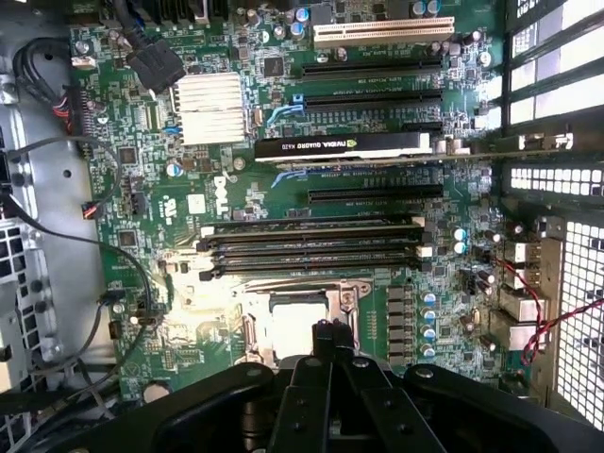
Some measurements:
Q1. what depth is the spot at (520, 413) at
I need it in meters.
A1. 0.082 meters

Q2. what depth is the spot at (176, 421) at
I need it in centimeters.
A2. 8.1 centimeters

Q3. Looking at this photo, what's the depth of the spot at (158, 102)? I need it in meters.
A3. 0.252 meters

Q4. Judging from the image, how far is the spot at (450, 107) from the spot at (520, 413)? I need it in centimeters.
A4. 21.2 centimeters

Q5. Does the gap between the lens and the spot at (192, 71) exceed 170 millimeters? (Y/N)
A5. Y

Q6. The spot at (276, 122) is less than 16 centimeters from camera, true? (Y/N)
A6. N

